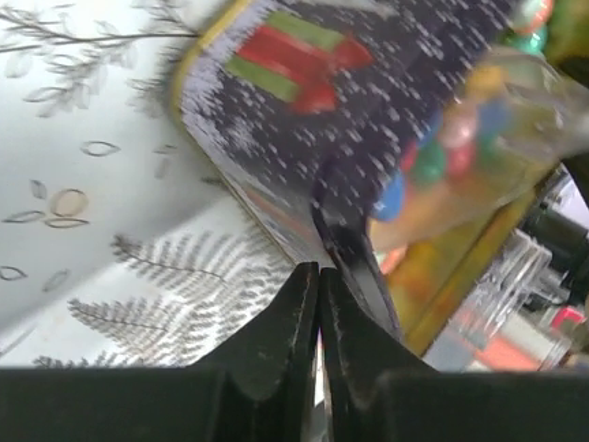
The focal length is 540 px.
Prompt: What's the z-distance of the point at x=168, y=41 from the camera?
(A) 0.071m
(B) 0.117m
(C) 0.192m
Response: B

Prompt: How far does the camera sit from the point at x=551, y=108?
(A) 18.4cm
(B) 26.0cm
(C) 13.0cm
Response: A

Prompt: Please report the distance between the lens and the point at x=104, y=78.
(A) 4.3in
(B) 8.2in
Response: A

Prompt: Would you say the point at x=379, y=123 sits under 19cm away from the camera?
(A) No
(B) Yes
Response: B

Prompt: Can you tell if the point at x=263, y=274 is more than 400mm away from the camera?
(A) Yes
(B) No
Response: B

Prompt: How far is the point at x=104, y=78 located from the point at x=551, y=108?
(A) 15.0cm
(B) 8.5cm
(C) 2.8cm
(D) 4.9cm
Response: A

